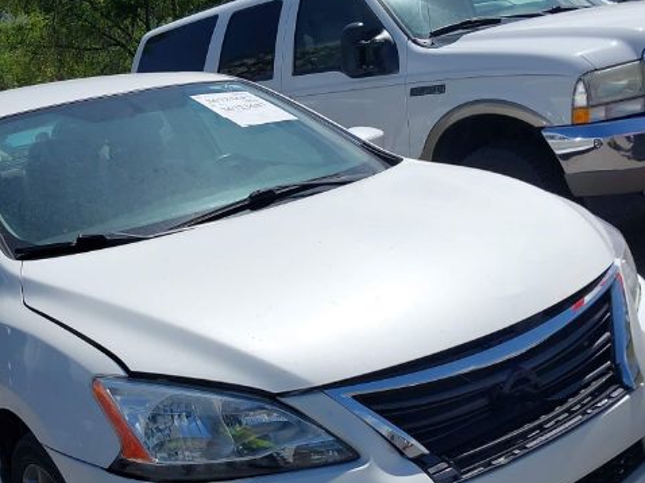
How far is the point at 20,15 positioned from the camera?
96.0 ft

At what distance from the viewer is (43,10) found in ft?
91.3

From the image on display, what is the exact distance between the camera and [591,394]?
2.88m

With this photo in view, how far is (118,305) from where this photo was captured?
291 cm

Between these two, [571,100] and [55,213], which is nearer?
[55,213]

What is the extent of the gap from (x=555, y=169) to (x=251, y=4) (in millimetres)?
3076

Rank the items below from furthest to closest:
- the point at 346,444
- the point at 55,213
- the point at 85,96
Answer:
the point at 85,96
the point at 55,213
the point at 346,444

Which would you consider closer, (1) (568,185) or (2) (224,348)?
(2) (224,348)

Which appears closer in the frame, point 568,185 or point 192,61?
point 568,185

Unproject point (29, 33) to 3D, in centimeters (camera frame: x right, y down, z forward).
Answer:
(-840, -596, 2865)

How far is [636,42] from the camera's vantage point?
18.7 feet

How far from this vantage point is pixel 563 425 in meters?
2.76

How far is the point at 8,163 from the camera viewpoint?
3835 mm

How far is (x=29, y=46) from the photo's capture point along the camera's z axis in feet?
94.4

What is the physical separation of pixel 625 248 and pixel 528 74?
2559 millimetres

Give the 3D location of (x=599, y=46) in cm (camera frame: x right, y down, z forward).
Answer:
(153, -107, 573)

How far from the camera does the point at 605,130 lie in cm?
561

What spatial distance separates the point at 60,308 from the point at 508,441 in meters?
1.37

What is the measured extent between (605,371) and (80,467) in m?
1.53

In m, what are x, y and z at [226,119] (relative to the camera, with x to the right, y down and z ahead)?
(-0.42, -0.52, 4.33)

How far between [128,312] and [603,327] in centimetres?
140

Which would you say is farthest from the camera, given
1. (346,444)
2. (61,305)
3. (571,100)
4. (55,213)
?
(571,100)

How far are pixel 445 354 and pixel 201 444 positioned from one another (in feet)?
2.23
